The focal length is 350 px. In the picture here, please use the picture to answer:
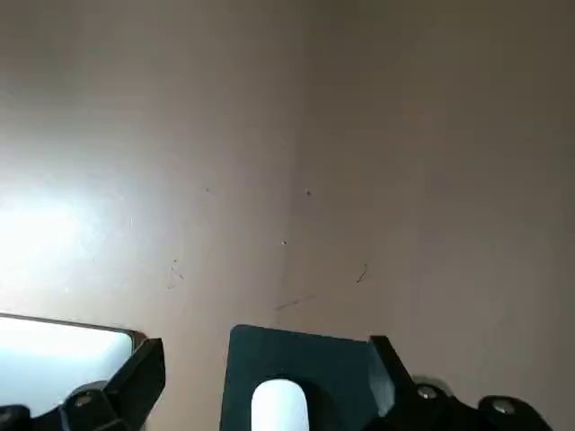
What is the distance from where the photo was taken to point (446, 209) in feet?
1.132

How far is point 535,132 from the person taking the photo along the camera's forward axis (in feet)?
1.106

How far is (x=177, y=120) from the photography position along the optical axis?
1.160 ft

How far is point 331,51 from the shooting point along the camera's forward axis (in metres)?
0.343

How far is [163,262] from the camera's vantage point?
14.26 inches

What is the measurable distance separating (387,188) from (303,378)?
0.215 m

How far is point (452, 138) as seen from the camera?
34.1 cm

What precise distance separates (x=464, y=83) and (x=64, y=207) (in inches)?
16.80

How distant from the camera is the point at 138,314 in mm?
367

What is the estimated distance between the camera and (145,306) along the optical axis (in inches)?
14.39

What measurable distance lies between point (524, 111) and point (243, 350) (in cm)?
37.0

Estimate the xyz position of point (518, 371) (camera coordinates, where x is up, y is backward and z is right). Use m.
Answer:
(-0.156, -0.350, 0.233)

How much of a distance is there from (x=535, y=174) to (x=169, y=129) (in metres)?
0.367

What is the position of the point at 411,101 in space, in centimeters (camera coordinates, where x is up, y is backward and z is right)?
(11.4, -34.1, 12.1)

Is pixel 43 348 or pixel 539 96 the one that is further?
pixel 43 348

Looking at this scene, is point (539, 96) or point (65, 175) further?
point (65, 175)

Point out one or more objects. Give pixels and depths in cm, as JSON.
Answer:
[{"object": "mouse", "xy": [281, 399], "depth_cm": 33.9}]
